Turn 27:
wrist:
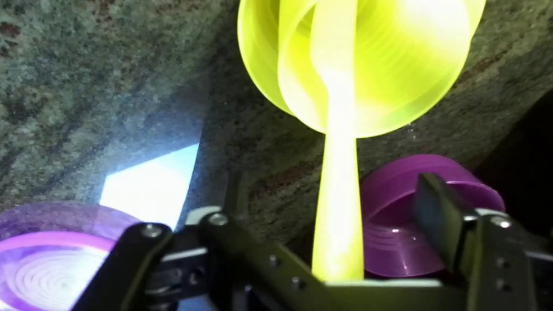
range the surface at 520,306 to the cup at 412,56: 14.4 centimeters
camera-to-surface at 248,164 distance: 31.6 centimeters
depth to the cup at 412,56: 20.1 centimeters
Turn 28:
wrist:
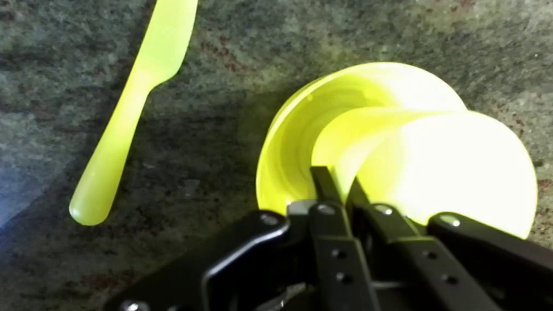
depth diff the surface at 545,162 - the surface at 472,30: 4.3 centimeters
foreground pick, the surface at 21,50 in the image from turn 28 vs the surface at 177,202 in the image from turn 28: The surface at 21,50 in the image from turn 28
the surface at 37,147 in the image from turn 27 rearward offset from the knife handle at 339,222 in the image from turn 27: 11.2 centimeters
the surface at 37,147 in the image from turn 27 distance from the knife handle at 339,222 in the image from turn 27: 22.7 centimeters
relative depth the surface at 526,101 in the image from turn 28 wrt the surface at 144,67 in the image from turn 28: 5.4 centimeters
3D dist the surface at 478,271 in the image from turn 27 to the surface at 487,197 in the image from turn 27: 24.1 centimeters
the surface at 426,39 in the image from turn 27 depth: 19.3 centimeters
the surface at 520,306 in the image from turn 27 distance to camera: 8.1 centimeters
